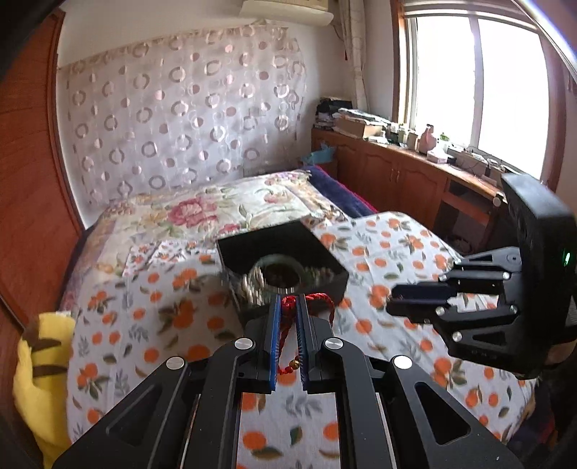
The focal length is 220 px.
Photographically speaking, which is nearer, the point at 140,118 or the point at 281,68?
the point at 140,118

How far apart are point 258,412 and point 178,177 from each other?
2056mm

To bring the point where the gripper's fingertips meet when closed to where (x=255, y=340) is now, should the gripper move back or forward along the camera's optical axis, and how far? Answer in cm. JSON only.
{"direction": "back", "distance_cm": 4.9}

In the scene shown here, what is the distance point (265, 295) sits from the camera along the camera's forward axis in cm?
24.1

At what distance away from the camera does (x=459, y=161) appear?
1152 millimetres

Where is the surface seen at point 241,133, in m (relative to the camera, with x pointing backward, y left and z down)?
(-1.837, 0.429, -1.034)

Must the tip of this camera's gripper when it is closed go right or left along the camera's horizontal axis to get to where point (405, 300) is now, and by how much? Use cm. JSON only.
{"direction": "right", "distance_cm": 9.5}

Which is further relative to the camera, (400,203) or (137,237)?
(400,203)

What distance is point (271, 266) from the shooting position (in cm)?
29.1

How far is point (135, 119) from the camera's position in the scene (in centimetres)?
131.1

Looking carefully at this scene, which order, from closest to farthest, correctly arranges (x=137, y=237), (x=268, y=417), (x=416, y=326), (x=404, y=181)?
(x=268, y=417)
(x=416, y=326)
(x=137, y=237)
(x=404, y=181)

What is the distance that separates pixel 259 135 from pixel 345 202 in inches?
50.05

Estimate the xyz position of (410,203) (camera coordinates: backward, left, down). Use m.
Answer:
(-1.333, -0.839, -0.286)

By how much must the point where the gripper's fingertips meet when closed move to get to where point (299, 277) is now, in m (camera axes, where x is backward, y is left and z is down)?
(-0.153, -0.014, 0.007)

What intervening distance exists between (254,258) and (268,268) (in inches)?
1.42

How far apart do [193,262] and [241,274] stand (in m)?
0.087

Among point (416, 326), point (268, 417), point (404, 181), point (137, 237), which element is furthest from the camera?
point (404, 181)

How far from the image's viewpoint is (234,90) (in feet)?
5.122

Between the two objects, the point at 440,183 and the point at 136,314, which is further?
the point at 440,183

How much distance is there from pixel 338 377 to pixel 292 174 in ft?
4.820

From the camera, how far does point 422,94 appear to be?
1.335 metres

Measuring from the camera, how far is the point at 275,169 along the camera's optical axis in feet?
7.047

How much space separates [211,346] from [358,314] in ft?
0.590

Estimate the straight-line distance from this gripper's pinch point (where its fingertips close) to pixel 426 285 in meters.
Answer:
0.120

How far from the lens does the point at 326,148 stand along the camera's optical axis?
1840 mm

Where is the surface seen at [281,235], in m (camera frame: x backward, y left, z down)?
(-0.320, 0.010, -0.014)

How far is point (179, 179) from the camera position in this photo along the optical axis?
1812 mm
